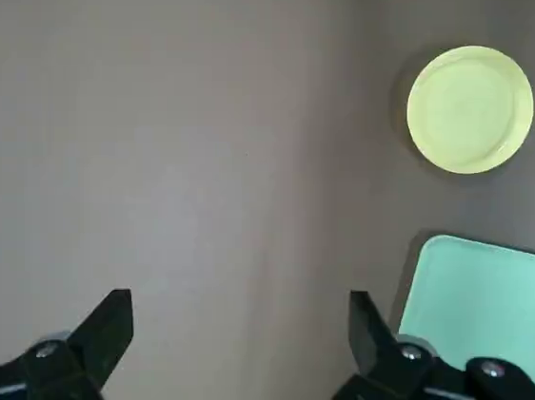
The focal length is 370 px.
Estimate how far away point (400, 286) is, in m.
0.58
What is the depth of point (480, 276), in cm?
57.6
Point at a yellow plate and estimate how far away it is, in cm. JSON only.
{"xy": [471, 100], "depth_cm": 55.2}
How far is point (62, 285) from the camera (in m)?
0.58
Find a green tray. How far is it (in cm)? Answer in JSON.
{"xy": [484, 299], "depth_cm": 57.9}
